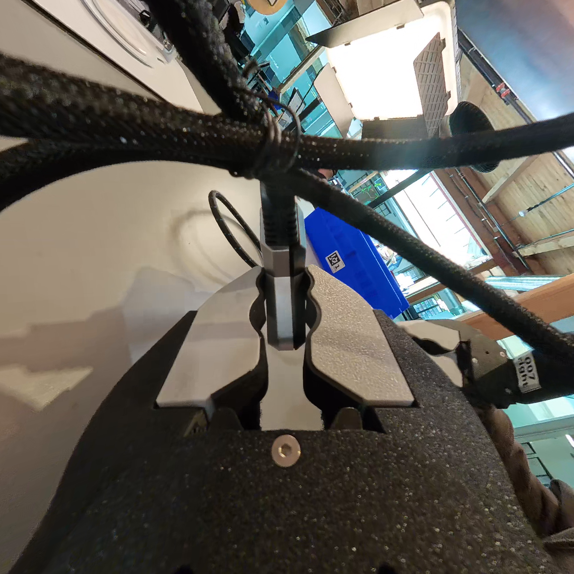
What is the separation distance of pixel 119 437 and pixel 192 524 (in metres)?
0.028

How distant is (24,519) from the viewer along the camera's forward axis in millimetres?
79

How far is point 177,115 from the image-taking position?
0.049 metres

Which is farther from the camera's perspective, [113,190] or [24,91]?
[113,190]

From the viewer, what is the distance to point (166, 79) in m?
0.329

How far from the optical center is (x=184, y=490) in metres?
0.044

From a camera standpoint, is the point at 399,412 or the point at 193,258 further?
the point at 193,258

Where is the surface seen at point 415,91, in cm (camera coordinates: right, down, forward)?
(28.5, -43.3, 53.5)

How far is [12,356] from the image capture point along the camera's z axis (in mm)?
95

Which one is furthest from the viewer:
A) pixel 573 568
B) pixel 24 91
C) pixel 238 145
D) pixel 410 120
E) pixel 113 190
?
pixel 410 120

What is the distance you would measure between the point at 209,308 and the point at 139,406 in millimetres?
40

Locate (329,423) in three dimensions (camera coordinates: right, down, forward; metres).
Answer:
(0.042, 0.135, 0.238)

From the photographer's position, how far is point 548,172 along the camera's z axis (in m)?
3.326

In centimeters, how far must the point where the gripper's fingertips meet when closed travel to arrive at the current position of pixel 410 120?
69.0

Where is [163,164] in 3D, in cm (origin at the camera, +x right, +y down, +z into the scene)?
(-12.1, -12.0, 23.6)

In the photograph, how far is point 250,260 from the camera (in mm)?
233

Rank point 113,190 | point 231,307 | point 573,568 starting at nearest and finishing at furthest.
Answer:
1. point 231,307
2. point 113,190
3. point 573,568

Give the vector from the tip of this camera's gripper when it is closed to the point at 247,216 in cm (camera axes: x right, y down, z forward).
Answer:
(-5.4, -8.8, 19.2)

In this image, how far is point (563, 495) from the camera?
0.979 ft

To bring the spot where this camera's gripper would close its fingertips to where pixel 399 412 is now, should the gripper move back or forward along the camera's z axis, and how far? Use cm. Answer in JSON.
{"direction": "back", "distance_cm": 8.3}

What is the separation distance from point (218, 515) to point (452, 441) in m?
0.051

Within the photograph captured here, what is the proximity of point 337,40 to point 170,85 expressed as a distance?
401 mm

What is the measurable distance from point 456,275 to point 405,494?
0.192ft

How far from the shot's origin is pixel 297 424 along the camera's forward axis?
211mm

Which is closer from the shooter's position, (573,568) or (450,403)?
(450,403)

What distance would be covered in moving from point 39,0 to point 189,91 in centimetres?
19.9

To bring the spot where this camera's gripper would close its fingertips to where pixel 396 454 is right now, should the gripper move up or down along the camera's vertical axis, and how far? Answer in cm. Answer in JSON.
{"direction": "down", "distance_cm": 4.4}
